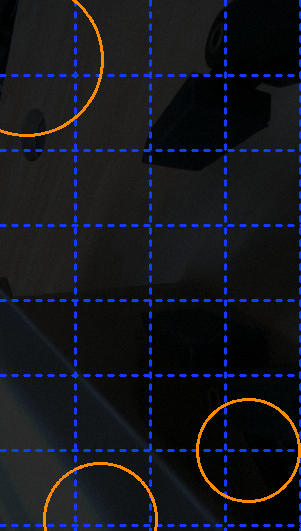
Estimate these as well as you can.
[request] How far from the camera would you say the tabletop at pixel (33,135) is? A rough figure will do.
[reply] About 29 cm
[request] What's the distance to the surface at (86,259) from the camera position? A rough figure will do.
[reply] About 24 cm
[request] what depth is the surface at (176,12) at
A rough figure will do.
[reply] About 16 cm
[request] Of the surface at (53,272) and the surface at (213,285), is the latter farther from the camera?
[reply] No
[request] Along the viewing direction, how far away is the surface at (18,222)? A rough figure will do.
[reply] About 31 cm
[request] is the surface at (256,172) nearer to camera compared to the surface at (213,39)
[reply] No
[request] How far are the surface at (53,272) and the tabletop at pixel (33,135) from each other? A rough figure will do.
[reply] About 15 cm
